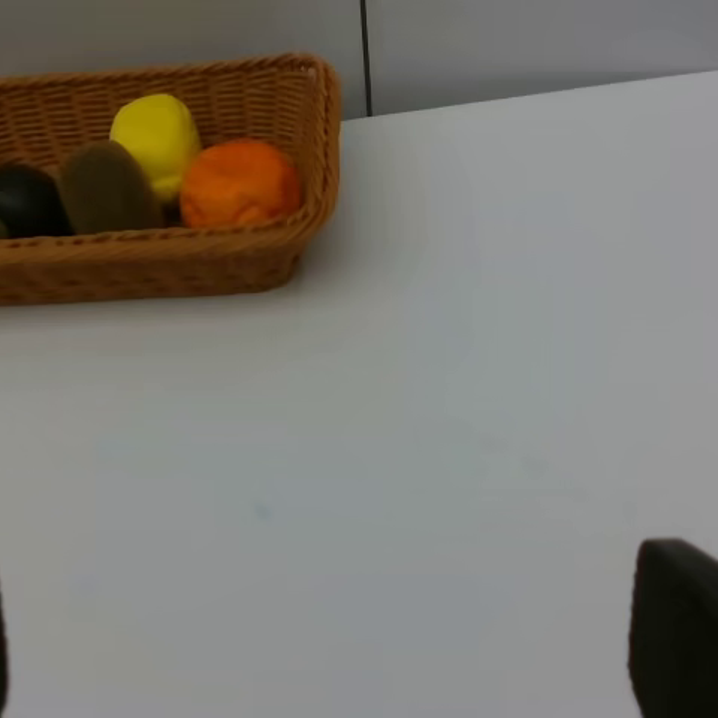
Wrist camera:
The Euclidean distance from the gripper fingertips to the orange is 0.421m.
